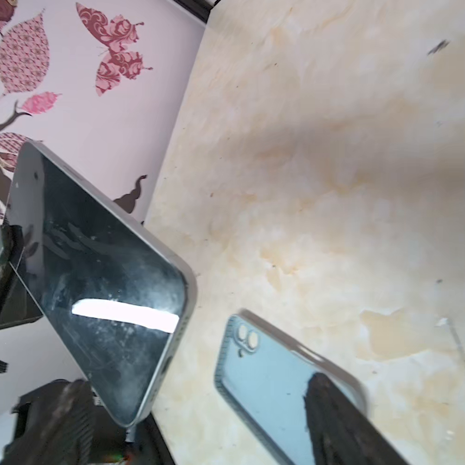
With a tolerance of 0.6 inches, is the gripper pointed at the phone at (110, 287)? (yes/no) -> no
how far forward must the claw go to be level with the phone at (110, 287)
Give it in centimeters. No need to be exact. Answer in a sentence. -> The remaining forward travel before the fingers are even with the phone at (110, 287) is 4 centimeters.
